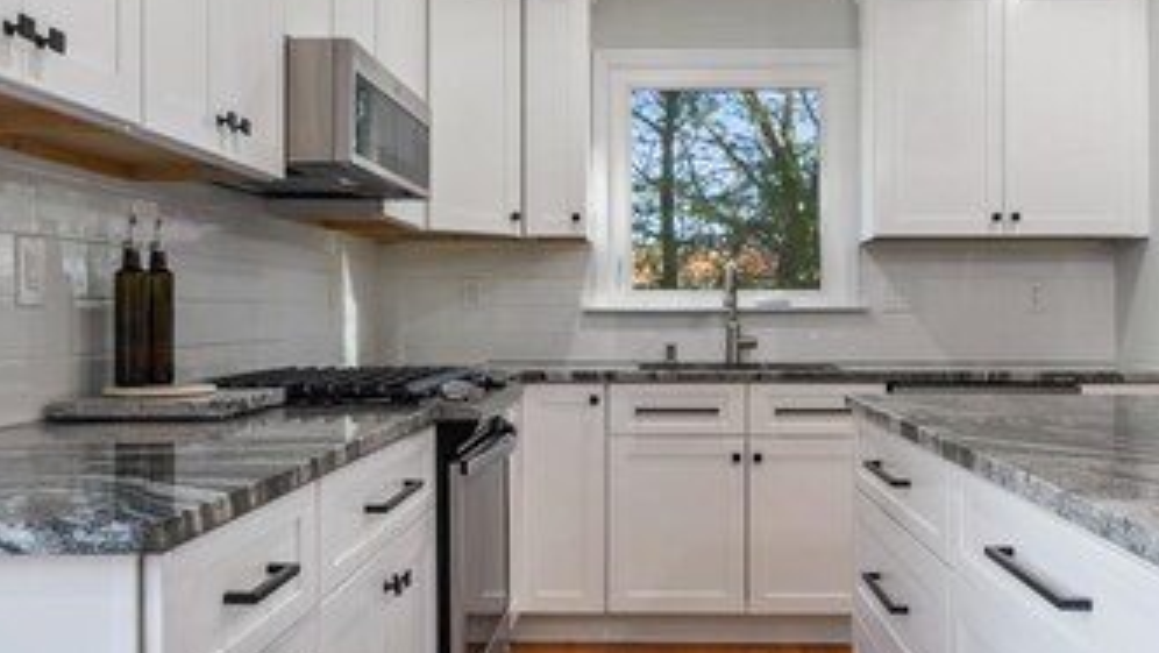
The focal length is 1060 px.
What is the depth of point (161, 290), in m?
2.071
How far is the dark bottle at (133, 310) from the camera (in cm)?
203.5
